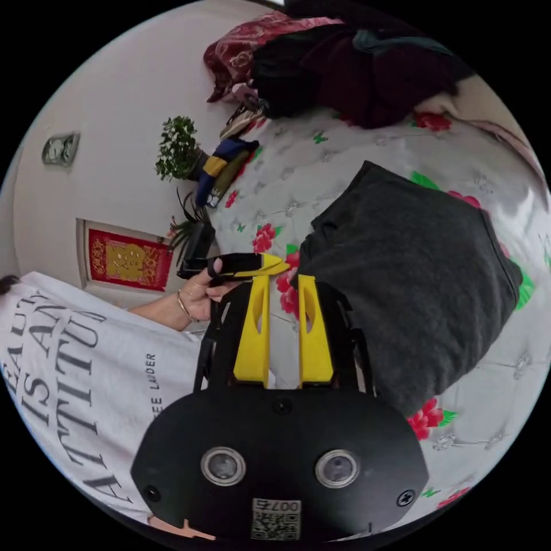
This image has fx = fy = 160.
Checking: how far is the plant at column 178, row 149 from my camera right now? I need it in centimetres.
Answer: about 74.8 centimetres
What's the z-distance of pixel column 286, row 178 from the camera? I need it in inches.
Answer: about 16.1 inches
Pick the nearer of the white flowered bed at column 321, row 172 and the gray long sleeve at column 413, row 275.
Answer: the gray long sleeve
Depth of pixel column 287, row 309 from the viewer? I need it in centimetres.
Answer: about 31.6 centimetres
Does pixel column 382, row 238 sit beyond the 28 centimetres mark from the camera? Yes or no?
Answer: no
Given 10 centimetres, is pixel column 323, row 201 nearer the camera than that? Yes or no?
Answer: no
